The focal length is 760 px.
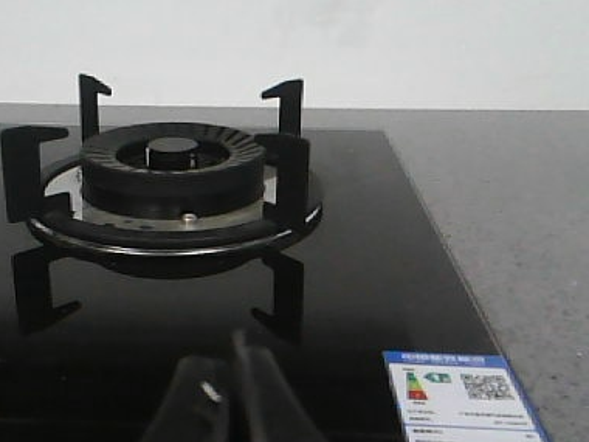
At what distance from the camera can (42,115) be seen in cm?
67.0

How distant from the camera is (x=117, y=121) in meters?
0.66

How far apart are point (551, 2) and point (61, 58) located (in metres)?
0.44

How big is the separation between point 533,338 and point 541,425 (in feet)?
0.24

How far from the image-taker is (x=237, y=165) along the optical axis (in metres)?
0.41

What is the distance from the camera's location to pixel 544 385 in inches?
11.92

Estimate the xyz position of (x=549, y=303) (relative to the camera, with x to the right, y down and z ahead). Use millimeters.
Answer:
(115, 37, 367)

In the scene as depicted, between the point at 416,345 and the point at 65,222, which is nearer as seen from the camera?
the point at 416,345

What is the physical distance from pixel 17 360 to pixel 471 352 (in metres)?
0.17

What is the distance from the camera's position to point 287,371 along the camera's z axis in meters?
0.29

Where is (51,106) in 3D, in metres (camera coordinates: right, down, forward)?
(-0.232, -0.110, 0.710)

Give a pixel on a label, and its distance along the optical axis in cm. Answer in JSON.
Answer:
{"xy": [468, 413], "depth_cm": 27.0}

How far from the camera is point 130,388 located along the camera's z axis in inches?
10.70

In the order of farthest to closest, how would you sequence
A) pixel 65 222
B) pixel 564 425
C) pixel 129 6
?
pixel 129 6
pixel 65 222
pixel 564 425

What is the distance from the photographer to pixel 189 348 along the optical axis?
29.8cm

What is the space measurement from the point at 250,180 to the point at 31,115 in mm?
334

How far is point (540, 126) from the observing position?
0.67 meters

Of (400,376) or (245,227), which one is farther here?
(245,227)
